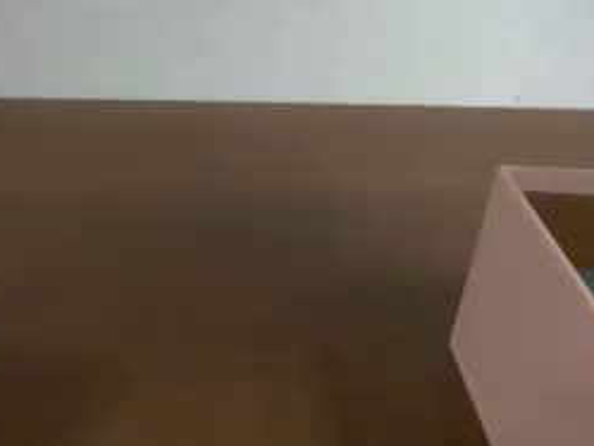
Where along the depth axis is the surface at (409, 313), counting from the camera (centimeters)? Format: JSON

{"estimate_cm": 42.5}

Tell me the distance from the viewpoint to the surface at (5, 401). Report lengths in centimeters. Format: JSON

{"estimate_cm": 33.4}

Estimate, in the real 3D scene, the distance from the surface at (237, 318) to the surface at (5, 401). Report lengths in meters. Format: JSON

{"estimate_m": 0.121}

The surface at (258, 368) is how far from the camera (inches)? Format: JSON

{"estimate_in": 14.7}

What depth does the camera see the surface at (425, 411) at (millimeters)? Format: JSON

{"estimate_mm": 361}

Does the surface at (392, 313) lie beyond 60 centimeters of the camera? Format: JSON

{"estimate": false}

